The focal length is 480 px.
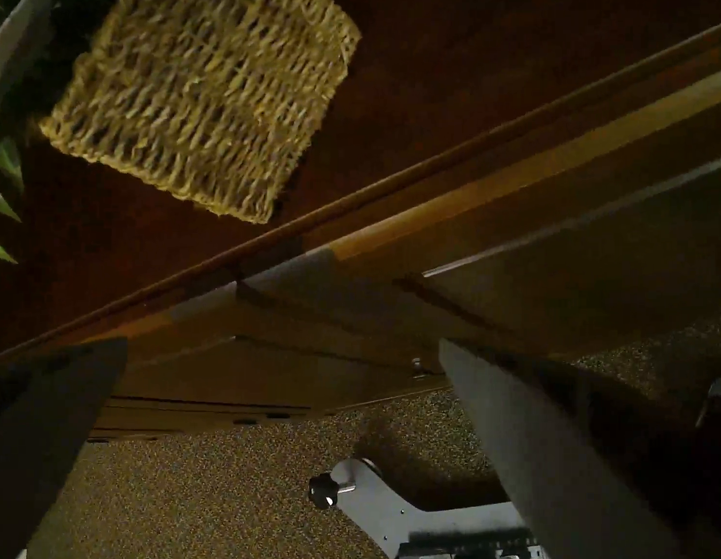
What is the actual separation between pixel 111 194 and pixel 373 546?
0.900m

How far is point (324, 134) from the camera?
9.45 inches

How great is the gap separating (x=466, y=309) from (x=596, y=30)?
0.239 meters

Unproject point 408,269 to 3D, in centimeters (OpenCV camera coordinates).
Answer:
(2.8, -0.5, 27.2)

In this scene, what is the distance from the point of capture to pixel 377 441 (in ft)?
3.314

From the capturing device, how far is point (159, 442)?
1324 millimetres

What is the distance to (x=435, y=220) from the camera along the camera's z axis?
0.712ft

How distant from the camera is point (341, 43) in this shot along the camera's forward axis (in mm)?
225

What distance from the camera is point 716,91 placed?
6.38 inches

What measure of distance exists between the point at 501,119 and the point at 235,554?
48.58 inches

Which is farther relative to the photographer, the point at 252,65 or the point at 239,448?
the point at 239,448

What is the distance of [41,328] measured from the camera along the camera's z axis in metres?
0.351

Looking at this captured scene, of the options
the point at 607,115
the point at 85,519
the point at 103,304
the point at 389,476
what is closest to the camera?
the point at 607,115

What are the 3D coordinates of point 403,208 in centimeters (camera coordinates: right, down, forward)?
(2.1, -3.1, 21.7)

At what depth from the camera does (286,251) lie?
248 millimetres

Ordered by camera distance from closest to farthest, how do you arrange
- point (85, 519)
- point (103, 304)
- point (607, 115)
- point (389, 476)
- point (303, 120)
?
point (607, 115) → point (303, 120) → point (103, 304) → point (389, 476) → point (85, 519)

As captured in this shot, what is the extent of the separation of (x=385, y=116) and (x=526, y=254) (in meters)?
0.121

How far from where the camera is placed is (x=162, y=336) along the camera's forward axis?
12.63 inches

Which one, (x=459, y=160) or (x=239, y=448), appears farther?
(x=239, y=448)

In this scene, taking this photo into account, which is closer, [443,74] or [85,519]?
[443,74]

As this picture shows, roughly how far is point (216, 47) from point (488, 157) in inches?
4.86

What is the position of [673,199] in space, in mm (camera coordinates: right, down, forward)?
(165, -39, 246)

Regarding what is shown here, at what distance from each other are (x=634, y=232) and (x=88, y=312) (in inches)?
14.27
